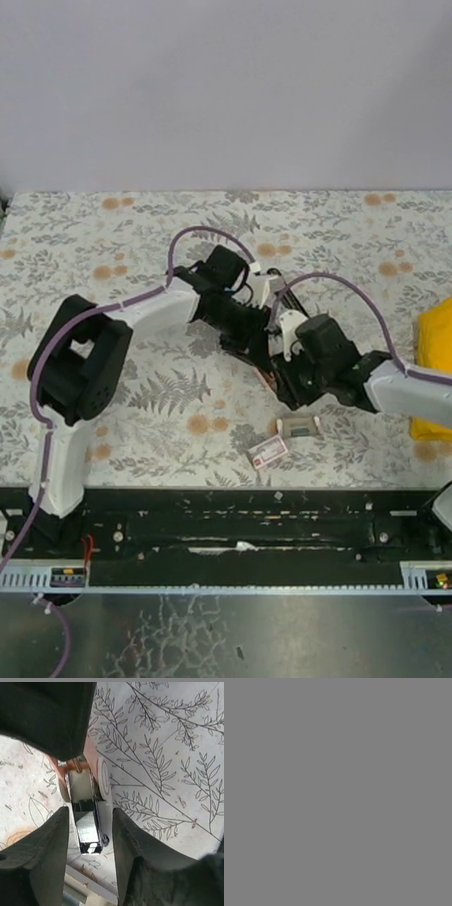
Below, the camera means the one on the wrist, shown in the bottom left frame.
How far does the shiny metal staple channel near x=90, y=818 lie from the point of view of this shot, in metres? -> approx. 0.147 m
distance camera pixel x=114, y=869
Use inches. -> approx. 7.0 in
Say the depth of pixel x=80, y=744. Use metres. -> approx. 0.101 m
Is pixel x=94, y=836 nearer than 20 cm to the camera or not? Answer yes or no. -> yes
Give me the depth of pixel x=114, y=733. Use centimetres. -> approx. 15.7 cm
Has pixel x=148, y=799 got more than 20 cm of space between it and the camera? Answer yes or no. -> no
